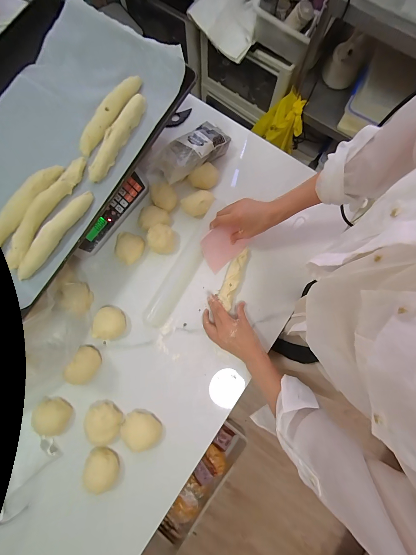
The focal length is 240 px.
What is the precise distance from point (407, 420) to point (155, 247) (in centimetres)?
47.7

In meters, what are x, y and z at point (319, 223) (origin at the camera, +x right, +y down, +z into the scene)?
(0.265, -0.129, 0.577)

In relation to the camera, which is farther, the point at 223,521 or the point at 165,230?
the point at 223,521

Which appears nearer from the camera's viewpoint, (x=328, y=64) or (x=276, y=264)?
(x=276, y=264)

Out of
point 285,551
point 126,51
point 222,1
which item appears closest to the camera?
point 126,51

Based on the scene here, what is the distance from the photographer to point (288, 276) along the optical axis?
0.563 meters

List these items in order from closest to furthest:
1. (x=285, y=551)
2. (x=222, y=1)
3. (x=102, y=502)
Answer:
1. (x=102, y=502)
2. (x=222, y=1)
3. (x=285, y=551)

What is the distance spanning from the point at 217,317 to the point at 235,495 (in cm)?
124.9

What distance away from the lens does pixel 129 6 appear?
119.7cm

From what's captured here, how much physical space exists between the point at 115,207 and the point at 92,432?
0.452 m

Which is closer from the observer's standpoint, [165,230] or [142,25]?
[165,230]

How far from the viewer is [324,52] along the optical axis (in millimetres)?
992

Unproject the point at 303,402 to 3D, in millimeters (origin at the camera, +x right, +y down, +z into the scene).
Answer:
(140, 183, 357)

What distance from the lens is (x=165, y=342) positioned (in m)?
0.524

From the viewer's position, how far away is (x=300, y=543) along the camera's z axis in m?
1.153

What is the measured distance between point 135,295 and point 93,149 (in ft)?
1.045

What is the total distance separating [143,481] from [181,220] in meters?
0.547

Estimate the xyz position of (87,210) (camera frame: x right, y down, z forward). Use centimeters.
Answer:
(-23.1, -12.9, 46.7)

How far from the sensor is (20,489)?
463 millimetres

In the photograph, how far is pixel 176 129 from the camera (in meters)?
0.635

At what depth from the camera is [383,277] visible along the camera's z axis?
228 mm

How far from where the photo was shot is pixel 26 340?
47.3cm

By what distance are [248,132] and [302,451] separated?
67.3 centimetres
